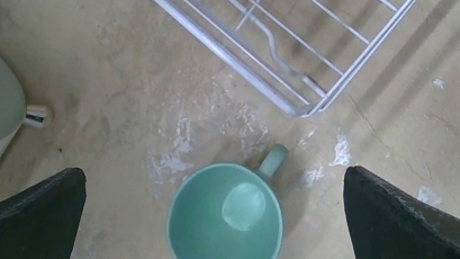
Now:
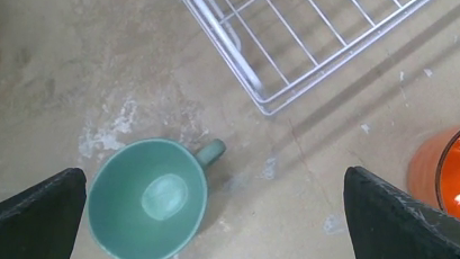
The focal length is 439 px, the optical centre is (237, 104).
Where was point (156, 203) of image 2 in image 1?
[238, 213]
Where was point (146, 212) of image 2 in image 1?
[230, 224]
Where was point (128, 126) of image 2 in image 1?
[188, 145]
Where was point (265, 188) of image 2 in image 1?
[344, 174]
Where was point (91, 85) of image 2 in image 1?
[141, 113]
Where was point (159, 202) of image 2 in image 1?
[240, 211]
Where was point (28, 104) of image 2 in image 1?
[92, 146]
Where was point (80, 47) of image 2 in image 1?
[119, 78]
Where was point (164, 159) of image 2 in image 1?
[230, 175]
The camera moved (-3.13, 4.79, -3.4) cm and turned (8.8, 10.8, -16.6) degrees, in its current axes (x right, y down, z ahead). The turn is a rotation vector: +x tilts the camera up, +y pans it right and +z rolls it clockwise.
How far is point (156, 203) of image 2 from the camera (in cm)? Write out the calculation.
Match in image 1: (238, 213)
Lens distortion: small
With the camera's turn undone = (238, 213) rotated by (-8.8, -10.8, 16.6) degrees = (109, 274)
Parallax in y = 274 - 203 = 71 px
Pixels from centre = 274 - 104 = 170 px
Depth = (focal length * move down - pixels from centre * move ahead) / parallax = (439 * 4.79 - 170 * (-3.4)) / 71 = (2102.81 - (-578)) / 71 = 2680.81 / 71 = 37.8 cm
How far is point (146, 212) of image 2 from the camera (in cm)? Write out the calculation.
Match in image 1: (230, 224)
Lens distortion: small
With the camera's turn undone = (230, 224) rotated by (-8.8, -10.8, 16.6) degrees = (96, 284)
Parallax in y = 284 - 212 = 72 px
Pixels from centre = 284 - 104 = 180 px
Depth = (focal length * move down - pixels from centre * move ahead) / parallax = (439 * 4.79 - 180 * (-3.4)) / 72 = (2102.81 - (-612)) / 72 = 2714.81 / 72 = 37.7 cm
